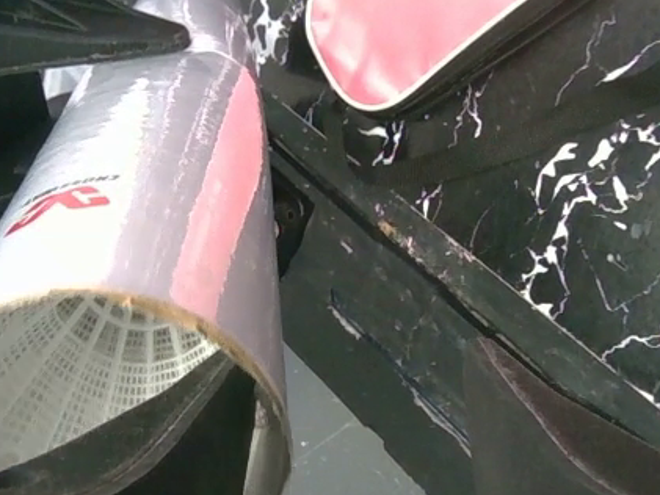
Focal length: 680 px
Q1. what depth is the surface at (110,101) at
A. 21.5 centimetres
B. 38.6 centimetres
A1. A

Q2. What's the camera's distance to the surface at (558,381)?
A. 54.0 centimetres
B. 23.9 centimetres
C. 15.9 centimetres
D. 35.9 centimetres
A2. D

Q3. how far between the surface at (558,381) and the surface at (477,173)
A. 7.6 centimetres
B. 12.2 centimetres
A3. B

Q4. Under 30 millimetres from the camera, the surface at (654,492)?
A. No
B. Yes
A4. A

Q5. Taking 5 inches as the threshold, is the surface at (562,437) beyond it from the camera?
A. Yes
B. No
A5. B

